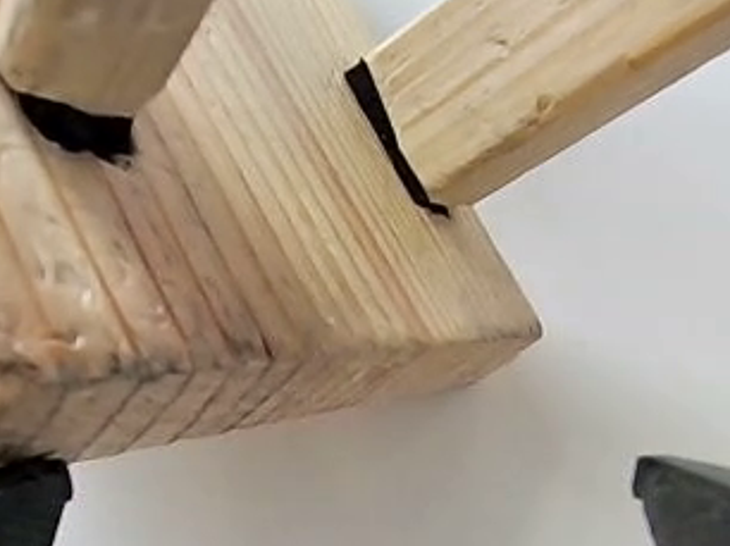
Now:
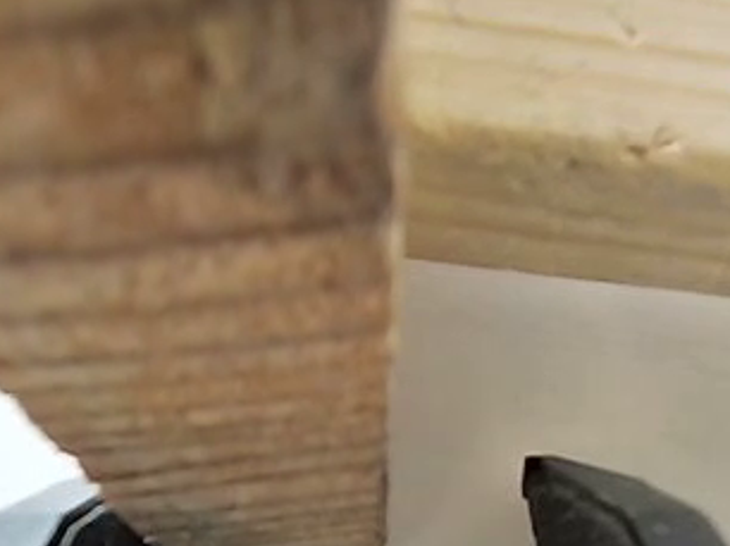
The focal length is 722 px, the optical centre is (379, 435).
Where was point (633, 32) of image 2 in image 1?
moved
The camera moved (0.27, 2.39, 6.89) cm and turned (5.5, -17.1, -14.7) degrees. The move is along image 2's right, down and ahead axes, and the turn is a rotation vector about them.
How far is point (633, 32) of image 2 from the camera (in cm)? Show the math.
Same point in image 1: it moved, so can't triangulate
Depth ≈ 9.0 cm
